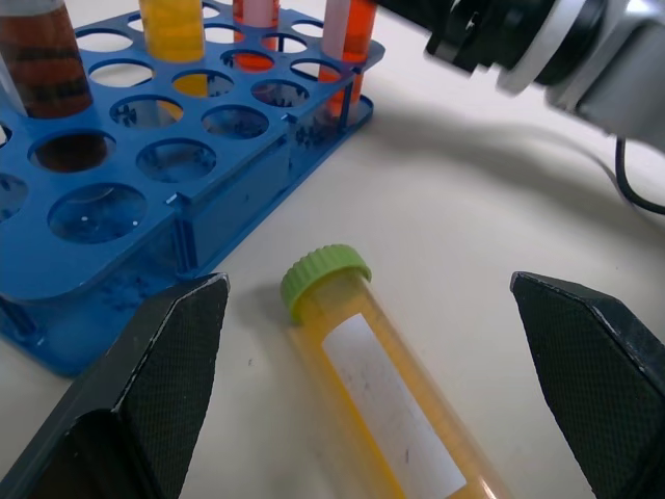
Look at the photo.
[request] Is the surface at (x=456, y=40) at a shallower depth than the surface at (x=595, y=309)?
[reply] Nope.
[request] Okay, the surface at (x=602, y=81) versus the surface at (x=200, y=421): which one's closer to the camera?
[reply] The surface at (x=200, y=421).
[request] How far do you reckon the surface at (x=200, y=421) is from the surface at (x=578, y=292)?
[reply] 8 cm.
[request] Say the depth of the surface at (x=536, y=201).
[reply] 24 cm.
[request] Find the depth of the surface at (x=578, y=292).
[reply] 8 cm.
